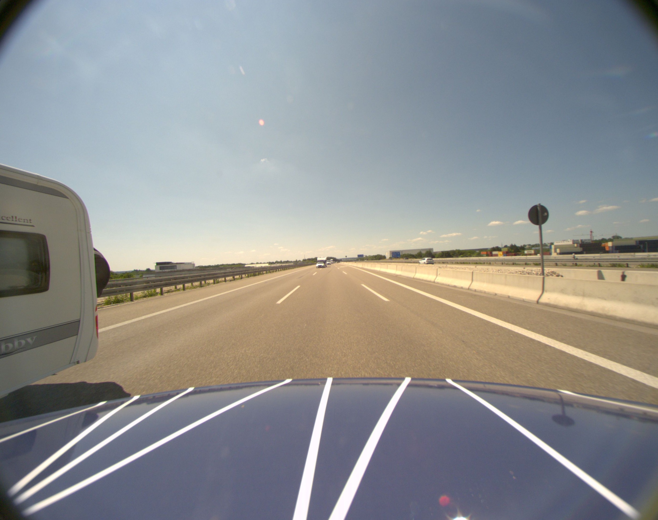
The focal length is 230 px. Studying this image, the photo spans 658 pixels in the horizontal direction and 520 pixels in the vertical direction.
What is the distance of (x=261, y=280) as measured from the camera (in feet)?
72.9

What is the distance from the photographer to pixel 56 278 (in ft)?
8.39

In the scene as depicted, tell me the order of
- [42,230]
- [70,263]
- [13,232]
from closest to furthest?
1. [13,232]
2. [42,230]
3. [70,263]

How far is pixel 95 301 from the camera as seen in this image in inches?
116

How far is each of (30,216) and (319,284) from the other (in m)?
14.3

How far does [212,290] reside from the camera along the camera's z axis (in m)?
15.2

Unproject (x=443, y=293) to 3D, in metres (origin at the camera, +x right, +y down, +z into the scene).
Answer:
(5.13, 1.40, 10.44)

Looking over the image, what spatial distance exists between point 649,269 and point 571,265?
6.20 metres

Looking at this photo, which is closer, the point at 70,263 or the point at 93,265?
the point at 70,263

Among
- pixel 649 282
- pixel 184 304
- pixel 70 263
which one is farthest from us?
pixel 184 304

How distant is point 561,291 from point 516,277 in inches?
111

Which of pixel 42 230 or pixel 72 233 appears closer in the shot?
pixel 42 230

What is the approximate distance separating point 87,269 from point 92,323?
0.67 metres

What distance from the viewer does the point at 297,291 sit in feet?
42.6

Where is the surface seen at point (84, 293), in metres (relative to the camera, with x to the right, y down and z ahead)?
(-2.99, 0.37, 2.81)

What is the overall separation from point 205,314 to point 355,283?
10.3 metres

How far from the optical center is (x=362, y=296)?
10548 millimetres

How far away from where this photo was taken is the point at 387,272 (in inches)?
1000

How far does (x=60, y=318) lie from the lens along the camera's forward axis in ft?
8.35

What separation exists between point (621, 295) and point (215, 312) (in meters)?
11.1

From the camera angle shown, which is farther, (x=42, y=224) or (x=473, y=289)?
(x=473, y=289)

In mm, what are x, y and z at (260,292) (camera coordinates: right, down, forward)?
(-3929, 1697, 12975)

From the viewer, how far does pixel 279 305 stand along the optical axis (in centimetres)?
892
